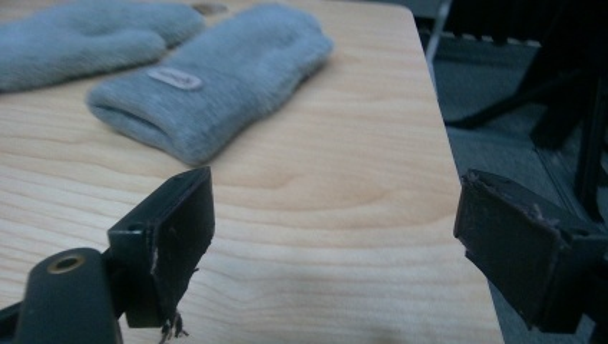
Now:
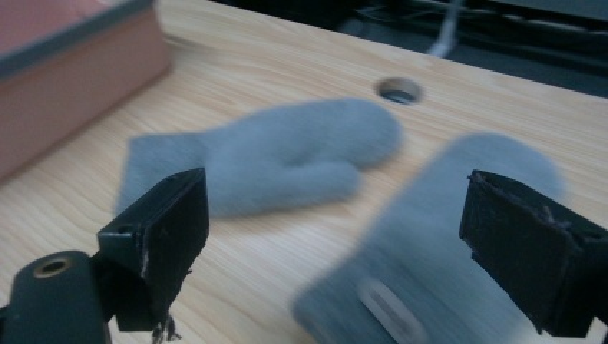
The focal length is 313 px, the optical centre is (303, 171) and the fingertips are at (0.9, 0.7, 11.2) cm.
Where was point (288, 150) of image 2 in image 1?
[88, 24]
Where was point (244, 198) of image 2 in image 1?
[41, 58]
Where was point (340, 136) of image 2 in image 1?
[142, 17]
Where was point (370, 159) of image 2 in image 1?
[172, 32]
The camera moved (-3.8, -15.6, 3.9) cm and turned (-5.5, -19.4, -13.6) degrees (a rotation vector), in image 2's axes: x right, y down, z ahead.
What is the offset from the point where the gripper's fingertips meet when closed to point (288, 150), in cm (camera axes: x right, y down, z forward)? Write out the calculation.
Same point in image 1: (88, 24)
Lens distortion: small
Without the rotation = (88, 24) rotated by (5.5, 19.4, 13.6) degrees = (249, -23)
Shift in y = -23 - 150 = -173 px
Pixels from centre = -23 - 171 = -194 px
Depth = (focal length * move down - pixels from centre * move ahead) / shift = (313 * (-15.6) - (-194) * 3.9) / (-173) = (-4882.8 - (-756.6)) / (-173) = -4126.2 / (-173) = 23.9 cm
Right of the camera = (x - centre x) * depth / focal length = (288 - 303) * 23.9 / 313 = -1.1 cm
Down from the camera = (y - centre y) * depth / focal length = (150 - 171) * 23.9 / 313 = -1.6 cm
From the fingertips = (right, down, depth) - fingertips = (-1.1, -1.6, 23.9) - (0.9, 0.7, 11.2) = (-2.0, -2.3, 12.7) cm
Between the fingers? no
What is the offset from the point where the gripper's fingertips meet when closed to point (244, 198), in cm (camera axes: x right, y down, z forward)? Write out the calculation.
Same point in image 1: (41, 58)
Lens distortion: small
Without the rotation = (41, 58) rotated by (5.5, 19.4, 13.6) degrees = (208, 6)
Shift in y = 6 - 198 = -192 px
Pixels from centre = 6 - 171 = -165 px
Depth = (focal length * move down - pixels from centre * move ahead) / shift = (313 * (-15.6) - (-165) * 3.9) / (-192) = (-4882.8 - (-643.5)) / (-192) = -4239.3 / (-192) = 22.1 cm
Right of the camera = (x - centre x) * depth / focal length = (244 - 303) * 22.1 / 313 = -4.2 cm
Down from the camera = (y - centre y) * depth / focal length = (198 - 171) * 22.1 / 313 = 1.9 cm
From the fingertips = (right, down, depth) - fingertips = (-4.2, 1.9, 22.1) - (0.9, 0.7, 11.2) = (-5.1, 1.2, 10.9) cm
Between the fingers? no
